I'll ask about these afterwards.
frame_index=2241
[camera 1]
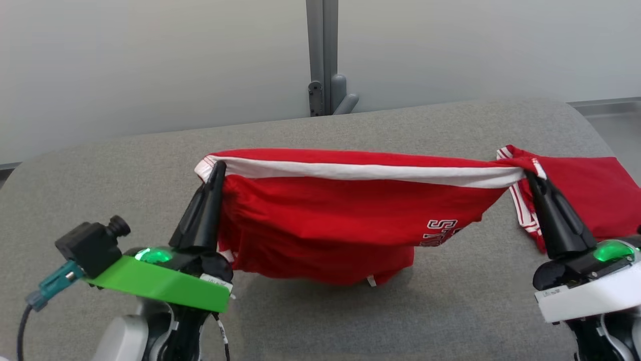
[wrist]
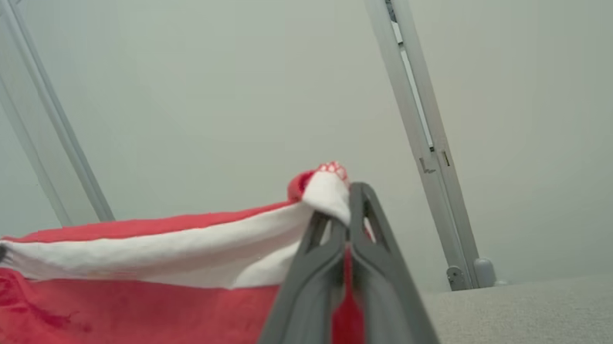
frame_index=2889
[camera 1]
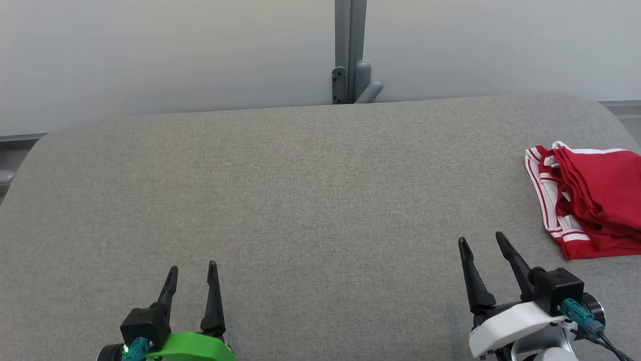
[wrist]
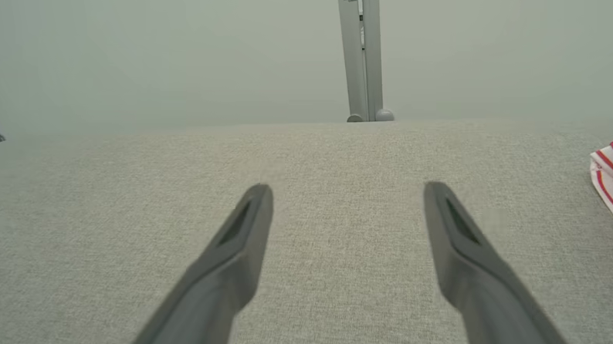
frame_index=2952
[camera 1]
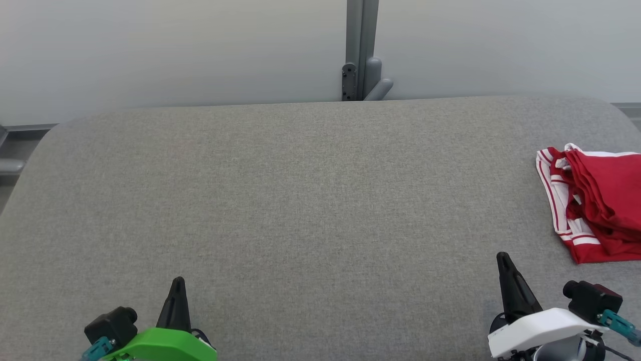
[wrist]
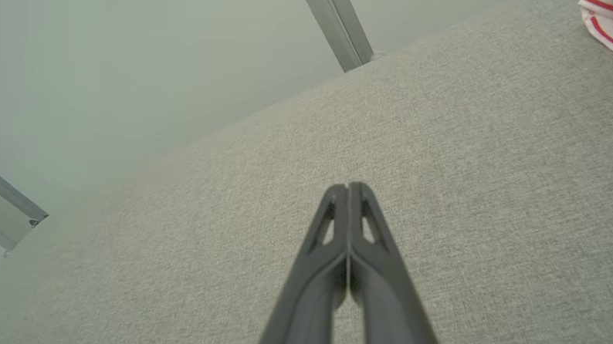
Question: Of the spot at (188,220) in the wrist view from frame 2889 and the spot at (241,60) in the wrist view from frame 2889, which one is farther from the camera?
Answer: The spot at (241,60) in the wrist view from frame 2889

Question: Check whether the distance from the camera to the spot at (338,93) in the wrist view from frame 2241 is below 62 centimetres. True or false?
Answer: False

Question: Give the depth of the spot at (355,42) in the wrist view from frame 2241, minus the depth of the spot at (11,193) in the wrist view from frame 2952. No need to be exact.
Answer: -30 centimetres

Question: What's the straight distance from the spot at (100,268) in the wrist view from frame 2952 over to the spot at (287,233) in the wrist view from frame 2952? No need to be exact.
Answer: 22 centimetres

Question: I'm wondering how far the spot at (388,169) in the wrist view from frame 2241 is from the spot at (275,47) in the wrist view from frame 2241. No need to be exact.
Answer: 37 centimetres

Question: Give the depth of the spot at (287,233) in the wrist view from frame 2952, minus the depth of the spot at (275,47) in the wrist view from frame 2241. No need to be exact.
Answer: -56 centimetres

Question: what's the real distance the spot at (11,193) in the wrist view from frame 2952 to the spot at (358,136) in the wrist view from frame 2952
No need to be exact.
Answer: 115 centimetres

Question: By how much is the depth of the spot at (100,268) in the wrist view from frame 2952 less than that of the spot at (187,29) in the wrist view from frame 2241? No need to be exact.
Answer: 50 centimetres

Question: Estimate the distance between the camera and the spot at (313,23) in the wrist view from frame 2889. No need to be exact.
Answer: 73 centimetres

